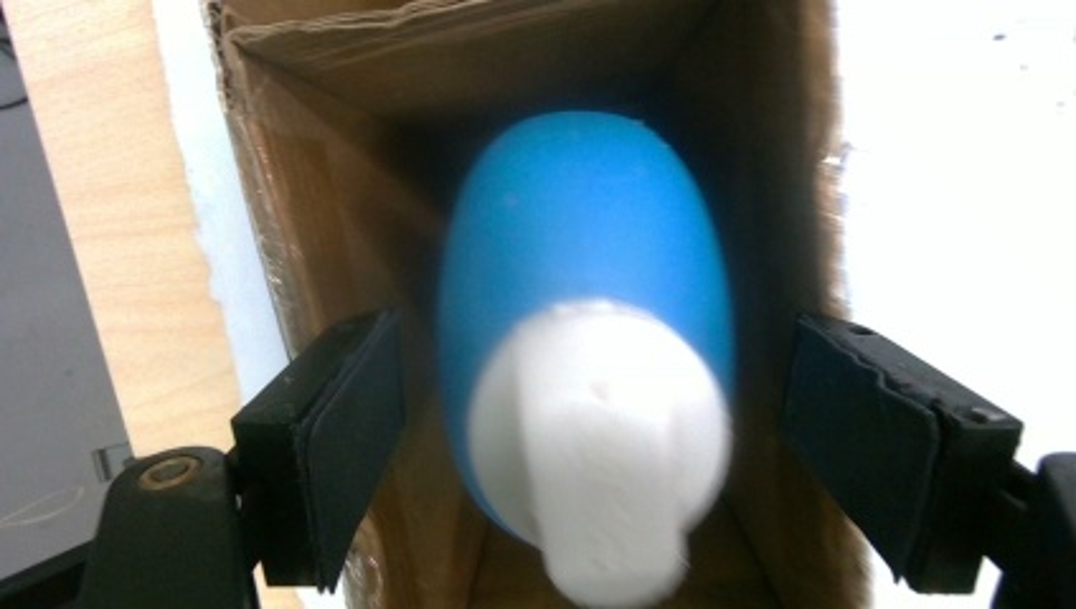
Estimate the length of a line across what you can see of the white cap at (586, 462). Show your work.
Real size ≈ 3.0 cm
Edges: (545, 561), (648, 318)
Apparent size = √((648 − 545)² + (561 − 318)²) = 264 px
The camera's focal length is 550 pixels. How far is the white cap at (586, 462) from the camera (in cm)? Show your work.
Depth = focal length × real size ÷ apparent size = 550 × 3.0 ÷ 264 = 6.2 cm
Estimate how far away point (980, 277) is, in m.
0.25
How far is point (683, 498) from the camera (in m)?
0.06
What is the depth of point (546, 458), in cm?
6.0
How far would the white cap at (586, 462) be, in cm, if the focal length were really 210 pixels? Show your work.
Depth = focal length × real size ÷ apparent size = 210 × 3.0 ÷ 264 = 2.4 cm
